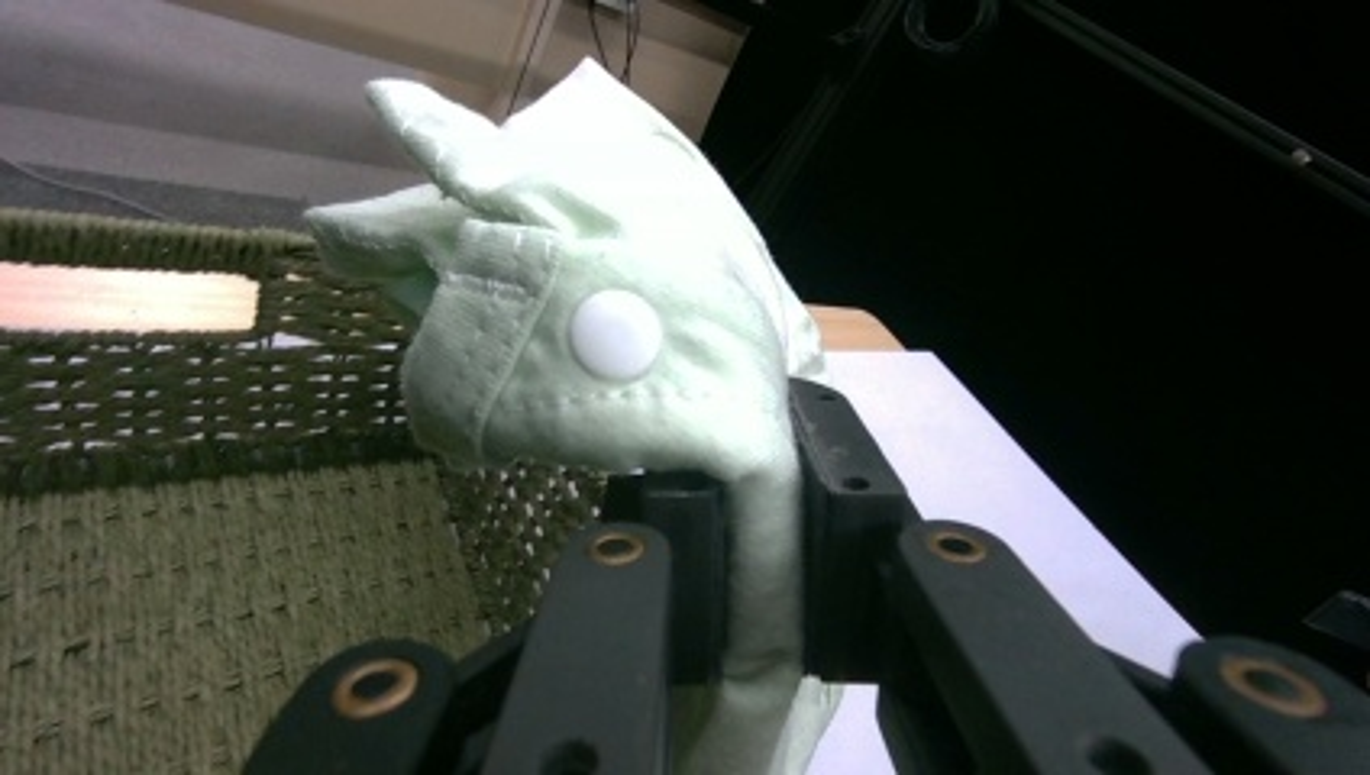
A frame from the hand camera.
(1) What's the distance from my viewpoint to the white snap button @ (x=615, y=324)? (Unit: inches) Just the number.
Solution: 3.2
